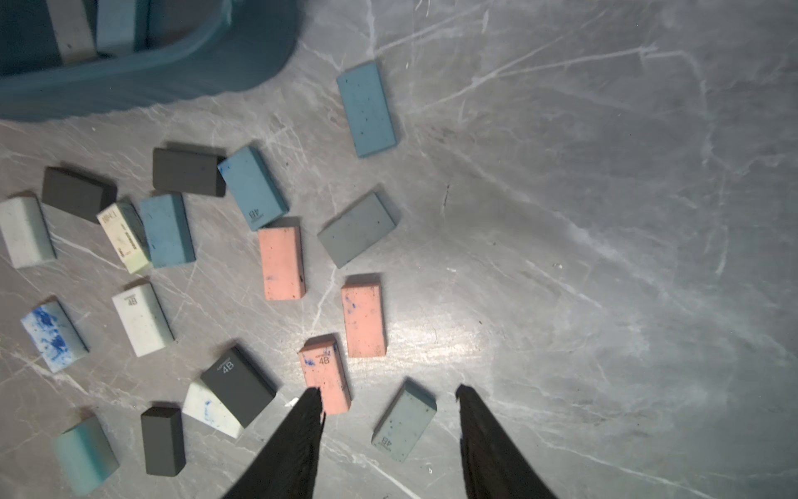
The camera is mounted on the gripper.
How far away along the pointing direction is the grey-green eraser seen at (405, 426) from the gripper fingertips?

54mm.

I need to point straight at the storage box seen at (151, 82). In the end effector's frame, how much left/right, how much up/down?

119mm to the left; 92mm up.

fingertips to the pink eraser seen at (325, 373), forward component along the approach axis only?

68mm.

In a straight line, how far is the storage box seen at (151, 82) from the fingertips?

177mm.

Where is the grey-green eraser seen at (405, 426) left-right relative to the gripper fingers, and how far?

9mm to the right.

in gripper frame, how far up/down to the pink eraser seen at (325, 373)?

67mm down.

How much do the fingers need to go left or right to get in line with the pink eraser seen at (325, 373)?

44mm to the left.

